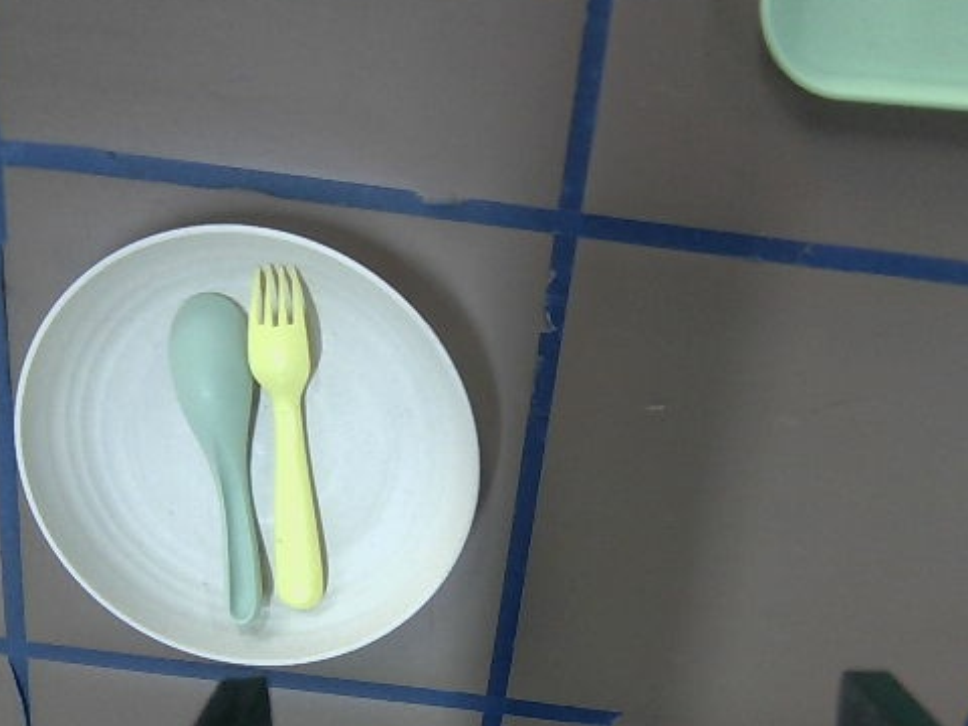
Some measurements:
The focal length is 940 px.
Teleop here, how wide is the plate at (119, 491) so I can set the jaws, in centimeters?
19.6 cm
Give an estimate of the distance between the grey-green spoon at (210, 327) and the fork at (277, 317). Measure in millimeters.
29 mm
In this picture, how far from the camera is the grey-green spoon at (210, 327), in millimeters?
396 mm
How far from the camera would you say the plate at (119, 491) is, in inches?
16.9 in
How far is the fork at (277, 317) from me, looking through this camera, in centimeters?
39.5 cm
